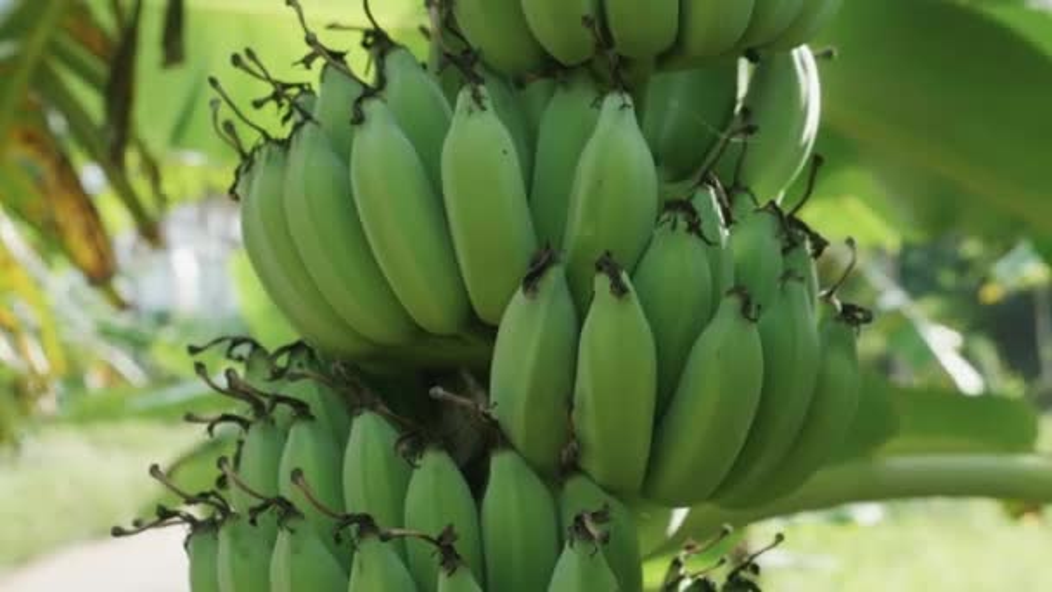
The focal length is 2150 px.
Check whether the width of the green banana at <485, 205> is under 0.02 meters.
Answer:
No
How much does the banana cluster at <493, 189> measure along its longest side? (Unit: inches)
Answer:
11.0 inches
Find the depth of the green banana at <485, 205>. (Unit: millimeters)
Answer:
986 millimeters
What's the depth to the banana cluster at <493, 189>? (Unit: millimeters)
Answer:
985 millimeters
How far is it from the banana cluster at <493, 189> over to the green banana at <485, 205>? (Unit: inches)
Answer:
0.3 inches
